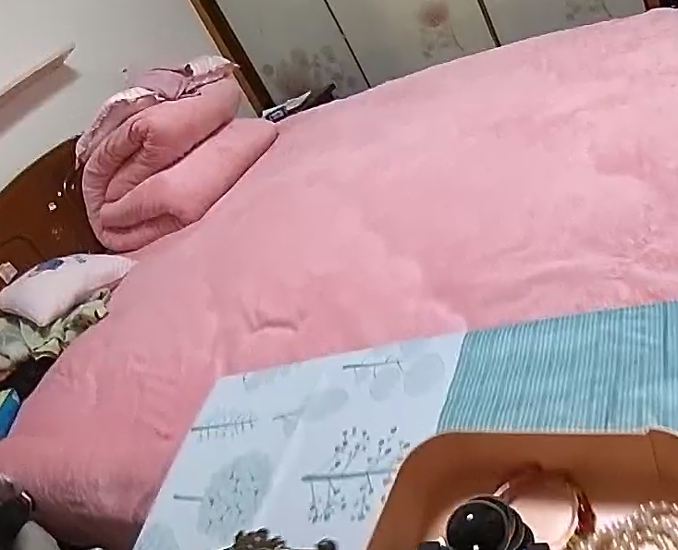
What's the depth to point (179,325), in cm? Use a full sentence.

In camera coordinates, point (179,325) has a depth of 117.1 centimetres.

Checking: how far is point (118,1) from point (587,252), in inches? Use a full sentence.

Going straight from point (118,1) to point (587,252) covers 105.5 inches.

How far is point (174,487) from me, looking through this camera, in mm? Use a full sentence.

In this image, the depth of point (174,487) is roughly 511 millimetres.

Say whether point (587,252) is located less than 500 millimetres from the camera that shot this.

No.

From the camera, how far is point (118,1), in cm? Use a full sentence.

The depth of point (118,1) is 245.4 centimetres.

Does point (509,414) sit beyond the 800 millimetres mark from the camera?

No.

